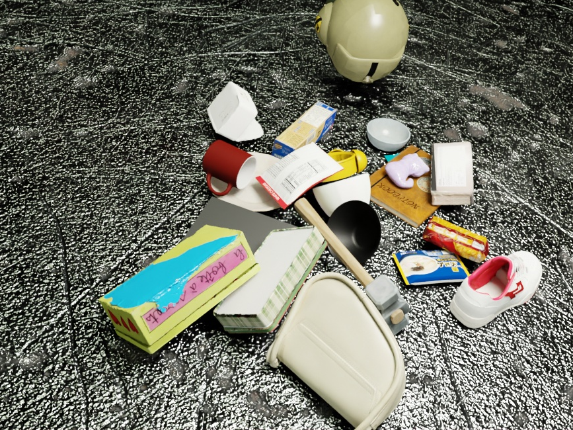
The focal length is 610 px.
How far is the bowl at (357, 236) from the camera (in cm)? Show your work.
Edges: (338, 206), (376, 250)
Actual size ~ 11.1 cm
Apparent size = sqrt((376 - 338)**2 + (250 - 206)**2) = 58 px
Distance = focal length * actual size / apparent size = 610 * 11.1 / 58 = 116.7 cm
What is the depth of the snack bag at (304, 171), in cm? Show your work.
Edges: (268, 193), (327, 153)
Actual size ~ 14.2 cm
Apparent size = sqrt((327 - 268)**2 + (193 - 153)**2) = 71 px
Distance = focal length * actual size / apparent size = 610 * 14.2 / 71 = 122.0 cm
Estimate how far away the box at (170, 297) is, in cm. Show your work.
Edges: (115, 332), (246, 240)
Actual size ~ 25.3 cm
Apparent size = sqrt((246 - 115)**2 + (332 - 240)**2) = 160 px
Distance = focal length * actual size / apparent size = 610 * 25.3 / 160 = 96.5 cm
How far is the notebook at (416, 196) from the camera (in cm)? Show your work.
Edges: (412, 145), (412, 226)
Actual size ~ 18.3 cm
Apparent size = 226 - 145 = 81 px
Distance = focal length * actual size / apparent size = 610 * 18.3 / 81 = 137.8 cm
